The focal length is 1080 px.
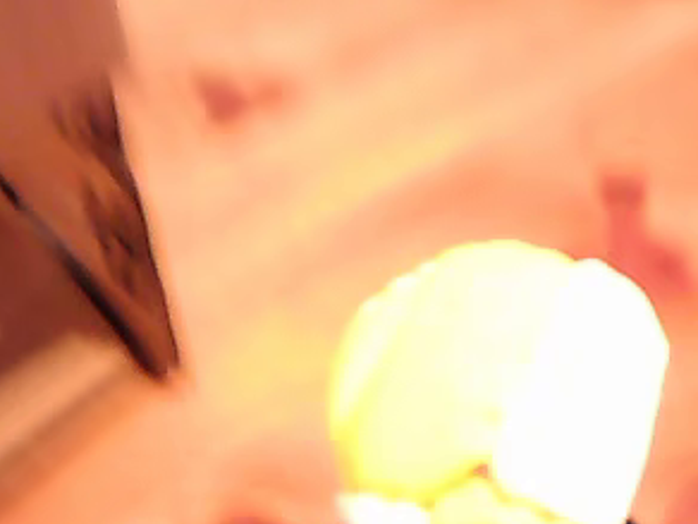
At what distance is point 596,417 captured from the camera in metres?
0.10

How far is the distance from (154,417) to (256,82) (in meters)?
0.13

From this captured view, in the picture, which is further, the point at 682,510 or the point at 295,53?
the point at 295,53

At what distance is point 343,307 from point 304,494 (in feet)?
0.19

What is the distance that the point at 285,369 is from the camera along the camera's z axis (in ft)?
1.00

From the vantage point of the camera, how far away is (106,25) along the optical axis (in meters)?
0.18

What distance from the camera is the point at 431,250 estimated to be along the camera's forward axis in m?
0.33

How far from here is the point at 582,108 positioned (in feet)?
1.20

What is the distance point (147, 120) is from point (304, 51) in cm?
6.1

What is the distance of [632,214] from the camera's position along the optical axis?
1.107 ft

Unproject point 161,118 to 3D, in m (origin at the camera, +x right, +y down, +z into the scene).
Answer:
(-0.061, -0.047, 0.362)

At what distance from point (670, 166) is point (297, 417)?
0.496ft

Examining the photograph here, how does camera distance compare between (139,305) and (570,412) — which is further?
(139,305)

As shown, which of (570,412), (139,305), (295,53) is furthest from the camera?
(295,53)

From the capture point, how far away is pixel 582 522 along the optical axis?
0.304ft

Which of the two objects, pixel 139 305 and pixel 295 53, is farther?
pixel 295 53

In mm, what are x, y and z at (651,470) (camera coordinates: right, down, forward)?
(81, 56, 285)

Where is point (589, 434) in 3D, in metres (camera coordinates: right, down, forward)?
(0.021, 0.015, 0.094)

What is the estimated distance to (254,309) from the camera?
0.32 metres

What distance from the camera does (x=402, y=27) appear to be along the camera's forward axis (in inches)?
15.34

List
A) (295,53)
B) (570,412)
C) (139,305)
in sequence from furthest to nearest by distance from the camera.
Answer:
1. (295,53)
2. (139,305)
3. (570,412)

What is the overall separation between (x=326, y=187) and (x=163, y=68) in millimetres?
78

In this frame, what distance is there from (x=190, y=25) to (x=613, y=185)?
0.16m
